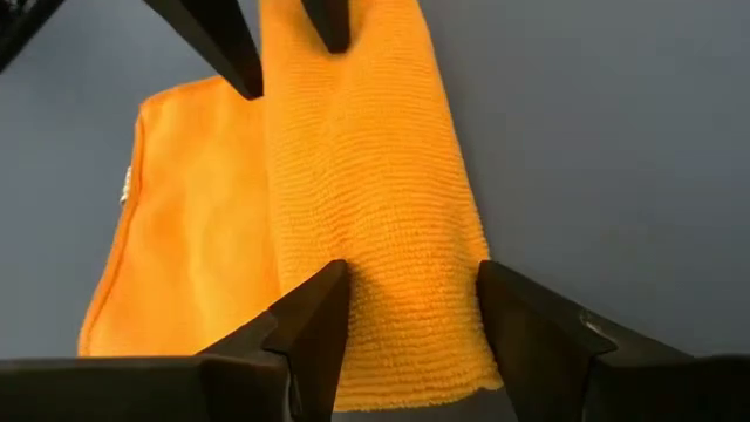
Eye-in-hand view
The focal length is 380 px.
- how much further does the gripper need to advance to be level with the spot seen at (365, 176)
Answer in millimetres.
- 16 millimeters
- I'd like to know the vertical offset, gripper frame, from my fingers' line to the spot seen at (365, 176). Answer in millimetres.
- 27 millimeters up
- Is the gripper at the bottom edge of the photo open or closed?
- The gripper at the bottom edge is open.
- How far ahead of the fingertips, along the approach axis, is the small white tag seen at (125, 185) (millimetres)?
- 92 millimeters
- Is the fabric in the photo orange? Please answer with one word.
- Yes
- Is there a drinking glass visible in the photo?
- No, there is no drinking glass visible in the photo.
